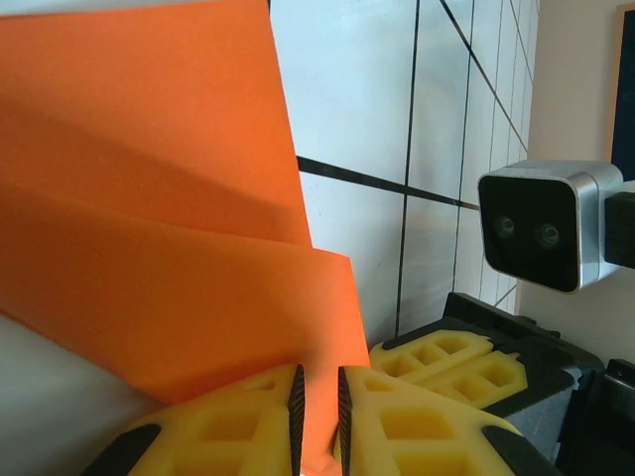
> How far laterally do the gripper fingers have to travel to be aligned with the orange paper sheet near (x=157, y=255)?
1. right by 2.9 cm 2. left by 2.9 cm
2
